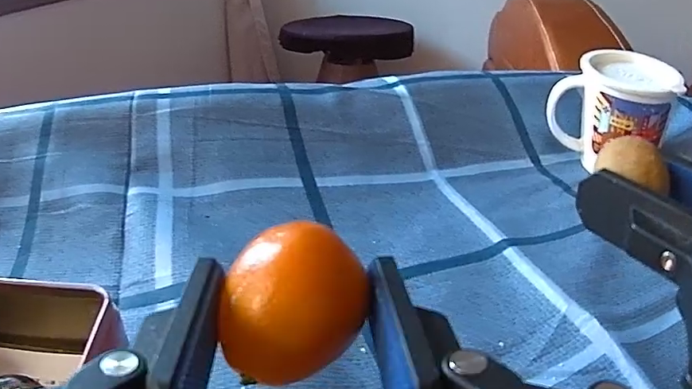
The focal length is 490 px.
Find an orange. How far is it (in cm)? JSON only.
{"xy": [294, 304], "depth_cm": 9.9}
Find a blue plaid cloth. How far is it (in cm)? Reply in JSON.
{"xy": [309, 161], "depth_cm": 37.5}
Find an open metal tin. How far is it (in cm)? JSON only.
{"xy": [6, 304], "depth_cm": 19.8}
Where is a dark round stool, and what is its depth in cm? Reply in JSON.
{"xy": [346, 41], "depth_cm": 199.6}
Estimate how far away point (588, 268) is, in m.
0.26
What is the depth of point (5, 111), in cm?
38.7
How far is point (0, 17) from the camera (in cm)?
114.7
